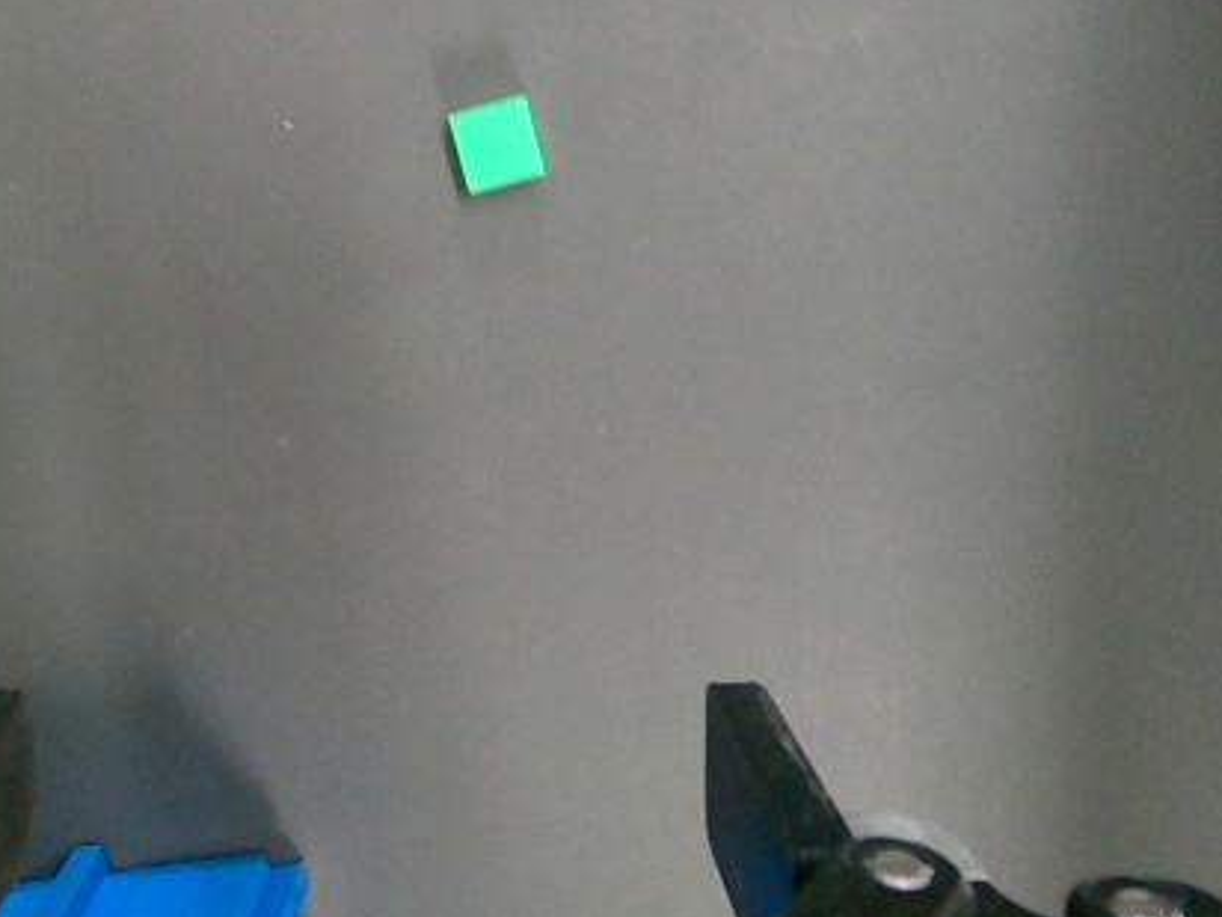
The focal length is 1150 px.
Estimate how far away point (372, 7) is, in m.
0.542
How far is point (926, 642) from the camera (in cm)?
58.3
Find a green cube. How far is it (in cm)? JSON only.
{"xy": [499, 143], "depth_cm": 51.6}
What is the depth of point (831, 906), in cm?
10.0
